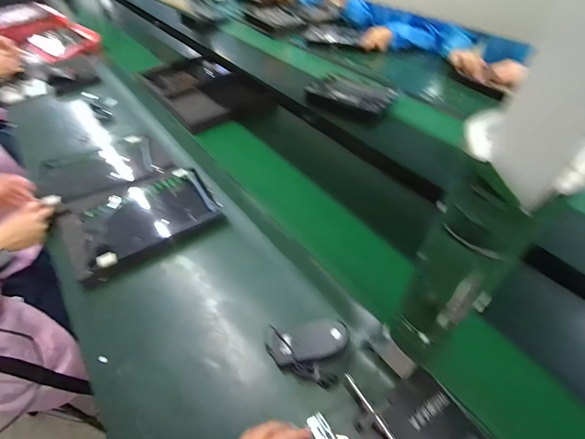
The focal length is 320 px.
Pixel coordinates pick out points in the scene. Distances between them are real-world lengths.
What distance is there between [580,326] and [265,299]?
844 mm

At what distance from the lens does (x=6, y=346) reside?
0.653m

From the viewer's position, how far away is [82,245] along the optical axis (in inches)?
22.79

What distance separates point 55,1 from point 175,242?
1530 millimetres

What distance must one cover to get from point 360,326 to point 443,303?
234 mm

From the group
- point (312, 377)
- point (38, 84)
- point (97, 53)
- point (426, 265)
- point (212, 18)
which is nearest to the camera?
point (426, 265)

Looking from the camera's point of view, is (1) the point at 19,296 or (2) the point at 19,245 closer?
(2) the point at 19,245

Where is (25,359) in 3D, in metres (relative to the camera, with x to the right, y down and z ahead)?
(-0.581, 0.306, 0.688)

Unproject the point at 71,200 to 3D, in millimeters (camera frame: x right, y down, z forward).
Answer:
(-480, -41, 684)

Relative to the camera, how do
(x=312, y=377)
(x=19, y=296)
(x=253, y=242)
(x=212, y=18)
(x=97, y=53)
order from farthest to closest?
(x=212, y=18), (x=97, y=53), (x=19, y=296), (x=253, y=242), (x=312, y=377)

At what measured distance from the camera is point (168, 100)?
93.8 centimetres

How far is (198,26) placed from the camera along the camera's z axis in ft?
5.043

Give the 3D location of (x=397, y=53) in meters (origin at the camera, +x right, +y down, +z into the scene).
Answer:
(0.419, -0.664, 1.262)

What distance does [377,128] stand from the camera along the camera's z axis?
0.873 meters

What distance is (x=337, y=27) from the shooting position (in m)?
1.421

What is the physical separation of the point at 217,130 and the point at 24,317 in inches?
25.40

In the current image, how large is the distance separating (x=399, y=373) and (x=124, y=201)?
23.30 inches

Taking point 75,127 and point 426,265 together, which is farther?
point 75,127

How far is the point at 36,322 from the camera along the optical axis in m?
0.713

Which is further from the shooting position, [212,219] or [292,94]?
[292,94]

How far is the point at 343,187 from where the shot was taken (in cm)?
94.5

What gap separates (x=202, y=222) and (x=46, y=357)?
500 mm

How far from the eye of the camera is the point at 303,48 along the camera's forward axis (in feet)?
4.565
